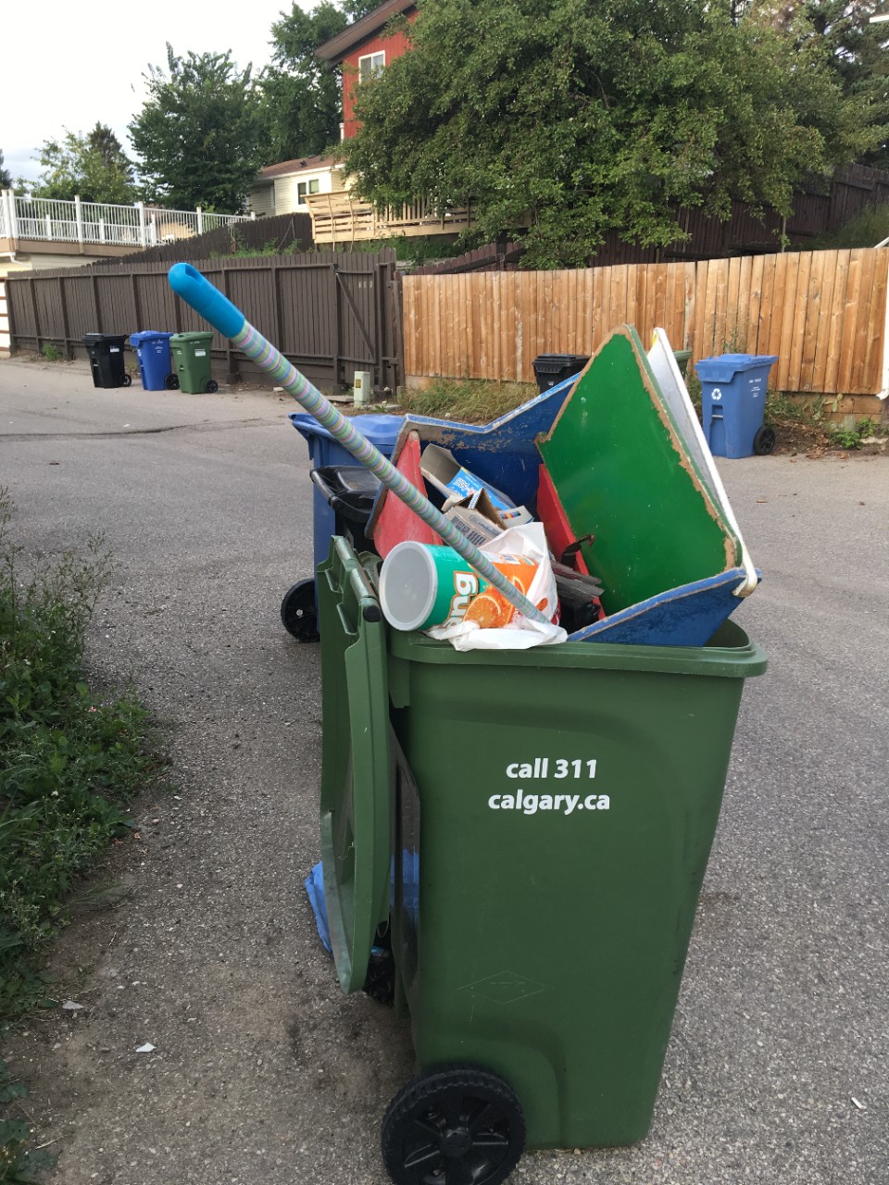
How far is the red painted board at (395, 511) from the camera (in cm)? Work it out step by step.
Endpoints: (410, 431), (435, 544)
Physical size ~ 28.3 cm
Size in pixels = sqrt((435 - 410)**2 + (544 - 431)**2) = 116 px
Focal length ~ 950 px
Depth = focal length * physical size / size in pixels = 950 * 28.3 / 116 = 231.8 cm
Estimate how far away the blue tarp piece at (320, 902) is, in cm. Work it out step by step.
Endpoints: (318, 862), (328, 953)
Physical size ~ 26.4 cm
Size in pixels = sqrt((328 - 318)**2 + (953 - 862)**2) = 92 px
Depth = focal length * physical size / size in pixels = 950 * 26.4 / 92 = 272.6 cm
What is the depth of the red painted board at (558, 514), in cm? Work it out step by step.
Endpoints: (539, 464), (585, 574)
Physical size ~ 31.3 cm
Size in pixels = sqrt((585 - 539)**2 + (574 - 464)**2) = 119 px
Depth = focal length * physical size / size in pixels = 950 * 31.3 / 119 = 249.9 cm
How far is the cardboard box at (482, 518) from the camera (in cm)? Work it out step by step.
Endpoints: (442, 506), (532, 520)
Physical size ~ 21.4 cm
Size in pixels = sqrt((532 - 442)**2 + (520 - 506)**2) = 91 px
Depth = focal length * physical size / size in pixels = 950 * 21.4 / 91 = 223.4 cm
